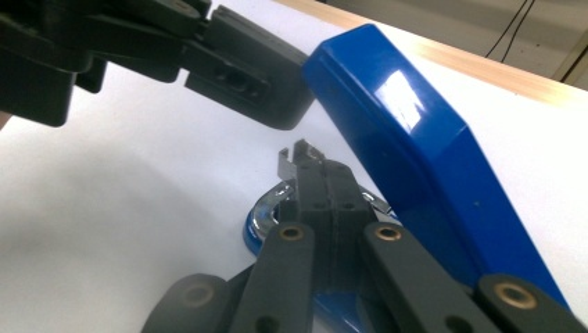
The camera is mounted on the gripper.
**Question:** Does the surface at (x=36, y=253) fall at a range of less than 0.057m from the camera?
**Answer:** No

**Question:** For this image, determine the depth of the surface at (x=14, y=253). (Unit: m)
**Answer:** ~0.134m

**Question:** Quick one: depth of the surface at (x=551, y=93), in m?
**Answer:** ~0.278m

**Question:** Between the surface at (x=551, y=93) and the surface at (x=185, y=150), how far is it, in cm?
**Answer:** ~32.5cm

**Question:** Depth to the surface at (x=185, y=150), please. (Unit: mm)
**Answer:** ~182mm

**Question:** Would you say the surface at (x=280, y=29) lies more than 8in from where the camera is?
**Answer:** Yes

